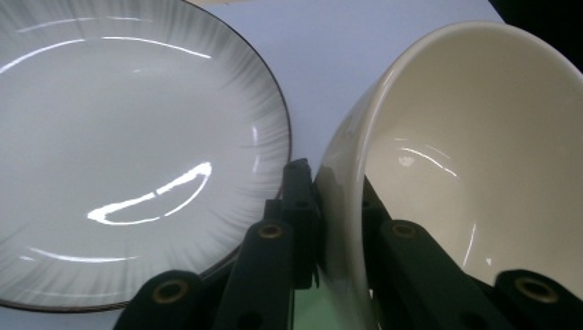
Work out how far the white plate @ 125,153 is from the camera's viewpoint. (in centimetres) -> 16.8
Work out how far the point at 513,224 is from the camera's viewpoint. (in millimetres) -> 111
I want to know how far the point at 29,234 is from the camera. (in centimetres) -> 13.6
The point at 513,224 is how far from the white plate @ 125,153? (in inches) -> 7.4
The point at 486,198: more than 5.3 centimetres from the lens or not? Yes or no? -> yes
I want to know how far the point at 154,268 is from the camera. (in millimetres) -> 145
